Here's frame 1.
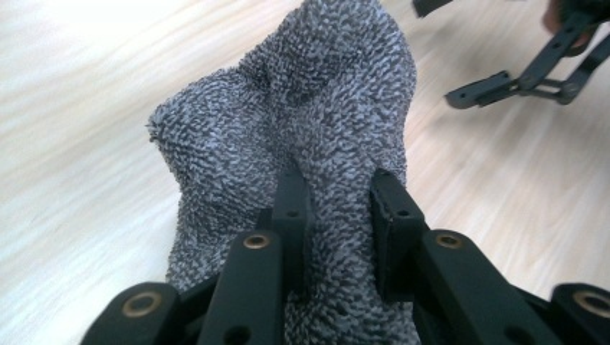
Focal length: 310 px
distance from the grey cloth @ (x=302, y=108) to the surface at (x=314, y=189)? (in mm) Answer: 25
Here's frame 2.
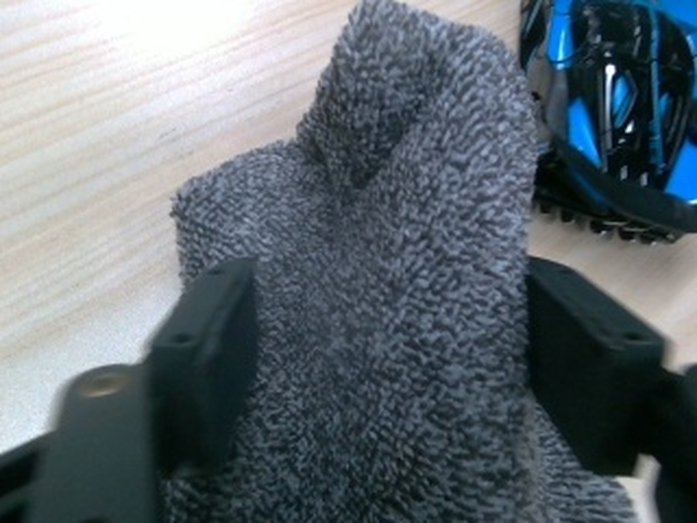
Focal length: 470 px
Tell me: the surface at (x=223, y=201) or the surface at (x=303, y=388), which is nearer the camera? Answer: surface at (x=303, y=388)
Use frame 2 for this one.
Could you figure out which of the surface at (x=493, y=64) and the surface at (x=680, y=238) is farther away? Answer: surface at (x=680, y=238)
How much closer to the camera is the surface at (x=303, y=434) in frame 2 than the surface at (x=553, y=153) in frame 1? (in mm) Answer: 175
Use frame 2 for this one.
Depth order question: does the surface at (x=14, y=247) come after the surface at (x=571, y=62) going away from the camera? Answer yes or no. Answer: No.
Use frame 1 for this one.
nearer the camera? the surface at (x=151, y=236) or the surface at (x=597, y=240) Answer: surface at (x=151, y=236)
